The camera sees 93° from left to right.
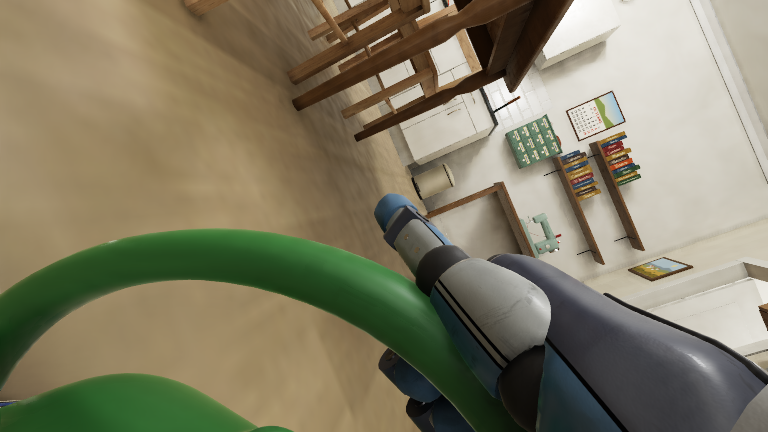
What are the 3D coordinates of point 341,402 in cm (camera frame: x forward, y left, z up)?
(63.3, 7.4, -32.3)

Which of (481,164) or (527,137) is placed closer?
(527,137)

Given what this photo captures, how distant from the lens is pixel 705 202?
3417mm

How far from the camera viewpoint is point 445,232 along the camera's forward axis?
3853 mm

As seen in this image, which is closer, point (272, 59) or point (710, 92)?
point (272, 59)

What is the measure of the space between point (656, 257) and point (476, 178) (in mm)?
1846

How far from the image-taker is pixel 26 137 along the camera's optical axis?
313 mm

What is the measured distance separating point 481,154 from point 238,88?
3.293m

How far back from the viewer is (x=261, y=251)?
10.7 cm

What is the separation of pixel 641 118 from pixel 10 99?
427.1cm

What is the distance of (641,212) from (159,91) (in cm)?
411.1

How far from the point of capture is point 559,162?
3.435m

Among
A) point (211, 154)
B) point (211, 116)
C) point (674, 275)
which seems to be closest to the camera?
point (211, 154)

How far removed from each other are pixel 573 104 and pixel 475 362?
4.087 meters

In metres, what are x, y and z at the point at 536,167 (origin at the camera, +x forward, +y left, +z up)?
(3.661, -1.529, 0.486)

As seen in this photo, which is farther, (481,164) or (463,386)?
(481,164)

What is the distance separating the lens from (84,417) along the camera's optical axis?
12.2cm

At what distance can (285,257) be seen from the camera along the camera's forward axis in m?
0.105

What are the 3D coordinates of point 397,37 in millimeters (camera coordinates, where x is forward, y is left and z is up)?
(1973, -73, 964)

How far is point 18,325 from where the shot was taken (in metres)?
0.143

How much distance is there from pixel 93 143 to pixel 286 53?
0.927 metres

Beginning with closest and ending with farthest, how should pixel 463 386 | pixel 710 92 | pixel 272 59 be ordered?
pixel 463 386 → pixel 272 59 → pixel 710 92

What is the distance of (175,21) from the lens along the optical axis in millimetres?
616
